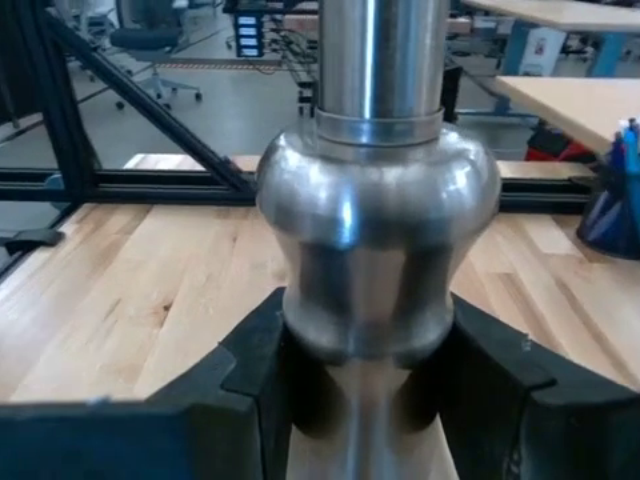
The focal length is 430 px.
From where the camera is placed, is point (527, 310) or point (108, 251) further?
point (108, 251)

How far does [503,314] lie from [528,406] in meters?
0.379

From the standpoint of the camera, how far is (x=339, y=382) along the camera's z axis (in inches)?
3.17

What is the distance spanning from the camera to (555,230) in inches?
21.21

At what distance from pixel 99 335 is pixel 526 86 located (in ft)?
3.022

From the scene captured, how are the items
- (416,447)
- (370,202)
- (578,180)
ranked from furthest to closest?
(578,180) > (416,447) > (370,202)

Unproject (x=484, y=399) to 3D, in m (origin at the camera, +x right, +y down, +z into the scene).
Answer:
(0.027, 0.027, 0.071)

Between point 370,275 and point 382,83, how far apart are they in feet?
0.098

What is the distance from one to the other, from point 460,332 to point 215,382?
0.046 meters

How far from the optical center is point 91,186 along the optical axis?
595mm

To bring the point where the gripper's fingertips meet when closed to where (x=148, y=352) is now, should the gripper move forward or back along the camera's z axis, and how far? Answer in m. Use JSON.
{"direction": "forward", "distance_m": 0.254}

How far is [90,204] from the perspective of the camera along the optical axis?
59.4 centimetres

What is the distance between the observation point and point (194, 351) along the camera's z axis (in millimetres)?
364

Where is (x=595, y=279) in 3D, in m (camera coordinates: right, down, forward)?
(0.290, 0.041, 0.452)

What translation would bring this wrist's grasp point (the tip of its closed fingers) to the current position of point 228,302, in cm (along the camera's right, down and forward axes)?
(-9.9, 4.2, 31.0)

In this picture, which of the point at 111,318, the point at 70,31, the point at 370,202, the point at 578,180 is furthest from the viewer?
the point at 578,180

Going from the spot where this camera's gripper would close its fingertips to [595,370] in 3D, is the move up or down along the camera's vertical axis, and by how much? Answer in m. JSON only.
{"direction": "down", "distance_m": 0.087}

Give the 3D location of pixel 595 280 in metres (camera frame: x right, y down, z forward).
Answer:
(0.288, 0.043, 0.450)

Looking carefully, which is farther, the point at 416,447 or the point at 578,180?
the point at 578,180

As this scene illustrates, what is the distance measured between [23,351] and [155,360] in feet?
0.388

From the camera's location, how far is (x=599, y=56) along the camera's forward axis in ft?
6.426

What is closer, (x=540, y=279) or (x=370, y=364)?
(x=370, y=364)

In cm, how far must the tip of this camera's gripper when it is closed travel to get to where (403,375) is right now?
3.1

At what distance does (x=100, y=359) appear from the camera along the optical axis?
1.172 feet

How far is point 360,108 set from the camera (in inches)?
2.62

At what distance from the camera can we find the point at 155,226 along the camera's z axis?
54.3 centimetres

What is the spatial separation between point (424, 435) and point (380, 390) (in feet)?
0.064
